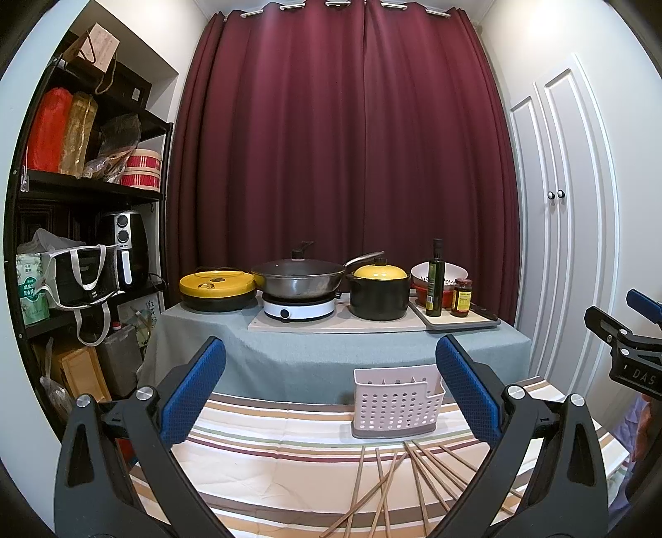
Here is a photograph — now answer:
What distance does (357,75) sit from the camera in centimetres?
100.4

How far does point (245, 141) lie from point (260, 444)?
121.8cm

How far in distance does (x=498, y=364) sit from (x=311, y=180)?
1.076 m

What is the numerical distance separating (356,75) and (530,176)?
101.1 cm

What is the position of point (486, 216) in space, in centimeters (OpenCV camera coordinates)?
(74.3, -24.7, 104.3)

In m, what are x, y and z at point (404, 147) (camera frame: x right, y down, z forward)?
(0.347, -0.566, 1.074)

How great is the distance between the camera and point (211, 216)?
114.8 cm

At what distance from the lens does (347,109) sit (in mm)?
1091

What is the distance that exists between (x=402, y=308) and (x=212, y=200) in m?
0.998

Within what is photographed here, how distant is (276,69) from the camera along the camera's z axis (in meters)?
1.047

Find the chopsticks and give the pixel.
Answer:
(418, 488)

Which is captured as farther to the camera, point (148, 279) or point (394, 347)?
point (148, 279)

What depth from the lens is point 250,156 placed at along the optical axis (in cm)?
109.5

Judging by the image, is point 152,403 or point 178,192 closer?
point 152,403

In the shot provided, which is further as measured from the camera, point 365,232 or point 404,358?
point 365,232

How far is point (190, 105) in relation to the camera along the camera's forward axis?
100.3 centimetres

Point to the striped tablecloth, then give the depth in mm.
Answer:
[265,451], 395 mm

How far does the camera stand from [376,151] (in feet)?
3.558

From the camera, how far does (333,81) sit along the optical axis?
1.064 meters

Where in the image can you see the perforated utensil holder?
[397,403]
